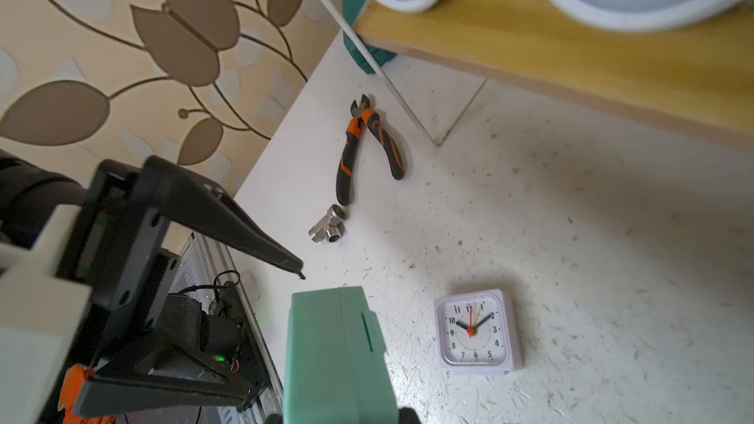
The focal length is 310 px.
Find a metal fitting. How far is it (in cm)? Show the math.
Location: (326, 230)
Opposite edges: (317, 242), (344, 212)
Size in pixels = √((344 - 317)² + (242 - 212)²) = 40 px
True size ≈ 5.3 cm
Depth = focal length · true size / size in pixels = 310 · 5.3 / 40 = 41.1 cm
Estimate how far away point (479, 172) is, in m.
0.314
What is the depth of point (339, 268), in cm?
39.3
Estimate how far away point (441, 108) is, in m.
0.359
